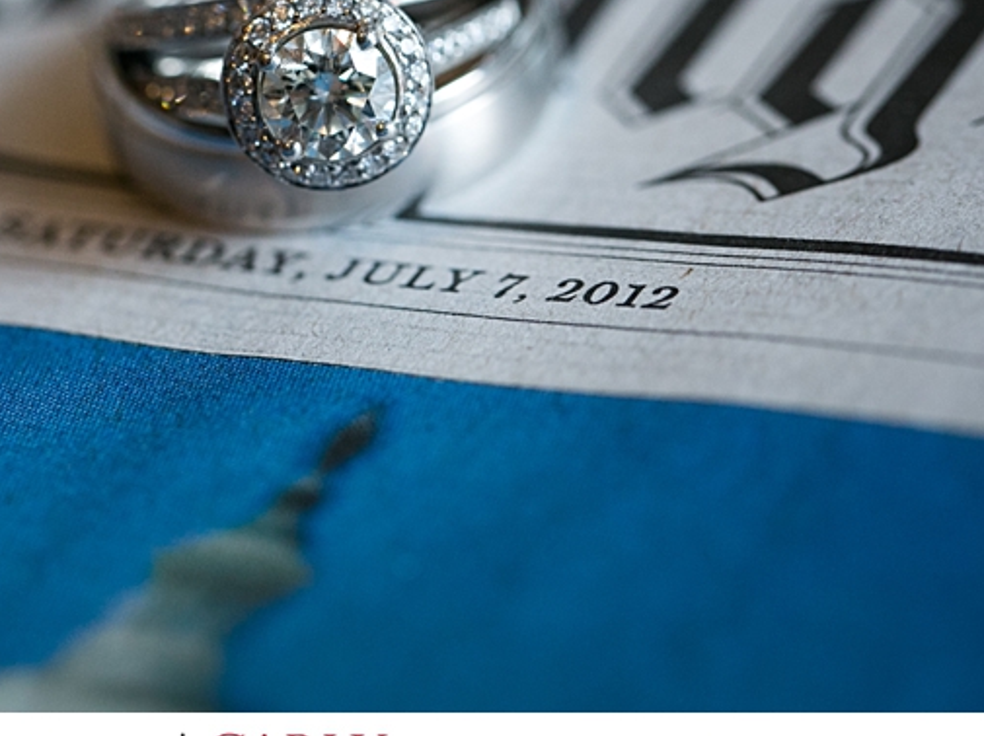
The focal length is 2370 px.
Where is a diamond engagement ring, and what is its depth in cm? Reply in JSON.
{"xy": [322, 71], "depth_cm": 10.7}
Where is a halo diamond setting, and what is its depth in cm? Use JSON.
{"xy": [328, 86], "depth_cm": 10.7}
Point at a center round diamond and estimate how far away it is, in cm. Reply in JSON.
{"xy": [328, 94], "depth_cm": 10.7}
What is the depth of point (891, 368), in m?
0.098
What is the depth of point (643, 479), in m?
0.098
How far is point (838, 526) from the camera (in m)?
0.095
